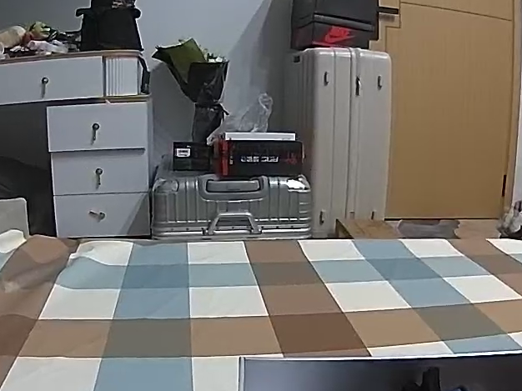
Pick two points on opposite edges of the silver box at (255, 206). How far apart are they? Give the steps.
True size ≈ 47.6 cm
Endpoints: (151, 206), (312, 206)
Size in the image = 312 - 151 = 161 px
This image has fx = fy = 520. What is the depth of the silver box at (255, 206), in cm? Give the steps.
Depth = focal length · true size / size in the image = 520 · 47.6 / 161 = 153.7 cm
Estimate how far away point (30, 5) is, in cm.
182.2
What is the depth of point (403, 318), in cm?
40.7
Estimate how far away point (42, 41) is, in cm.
164.6
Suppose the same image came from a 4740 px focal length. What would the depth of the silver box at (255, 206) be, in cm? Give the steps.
Depth = focal length · true size / size in the image = 4740 · 47.6 / 161 = 1401.4 cm
